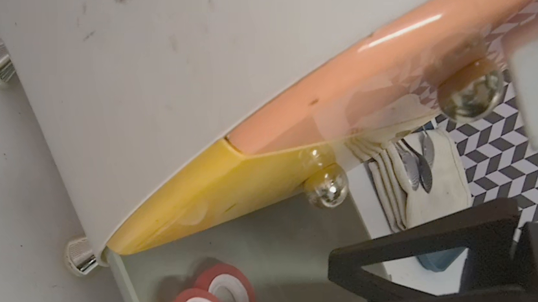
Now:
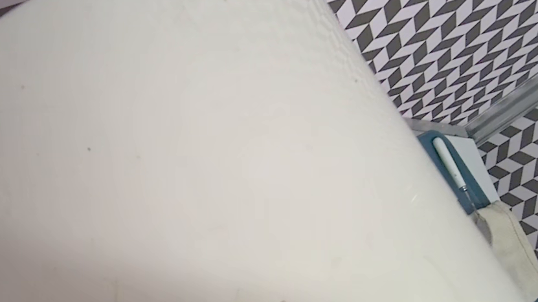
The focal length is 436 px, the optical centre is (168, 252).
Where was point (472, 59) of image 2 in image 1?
out of view
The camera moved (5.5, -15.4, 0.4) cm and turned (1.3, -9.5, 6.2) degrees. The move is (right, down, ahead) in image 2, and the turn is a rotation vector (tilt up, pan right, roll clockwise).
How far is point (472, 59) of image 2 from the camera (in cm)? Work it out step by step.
In image 1: out of view, so can't triangulate
Depth by eye ≈ 57.8 cm
